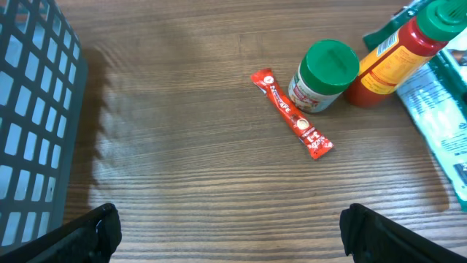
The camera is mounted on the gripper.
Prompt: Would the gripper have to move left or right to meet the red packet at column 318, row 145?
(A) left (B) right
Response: B

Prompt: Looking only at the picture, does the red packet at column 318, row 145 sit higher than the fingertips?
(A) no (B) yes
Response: B

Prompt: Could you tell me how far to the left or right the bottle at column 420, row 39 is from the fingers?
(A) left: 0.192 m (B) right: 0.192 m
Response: B

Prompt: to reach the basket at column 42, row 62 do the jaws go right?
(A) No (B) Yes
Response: A

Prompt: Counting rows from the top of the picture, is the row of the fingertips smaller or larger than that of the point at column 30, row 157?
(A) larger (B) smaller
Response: A

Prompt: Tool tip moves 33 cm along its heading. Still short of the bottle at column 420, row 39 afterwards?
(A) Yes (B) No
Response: B

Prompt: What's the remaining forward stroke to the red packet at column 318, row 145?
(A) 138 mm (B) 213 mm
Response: B

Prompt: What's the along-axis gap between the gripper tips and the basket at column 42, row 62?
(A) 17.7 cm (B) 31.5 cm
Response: A

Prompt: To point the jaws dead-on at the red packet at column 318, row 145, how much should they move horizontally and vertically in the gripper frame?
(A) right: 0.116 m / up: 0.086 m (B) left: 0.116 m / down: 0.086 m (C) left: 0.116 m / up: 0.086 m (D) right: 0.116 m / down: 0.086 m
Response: D

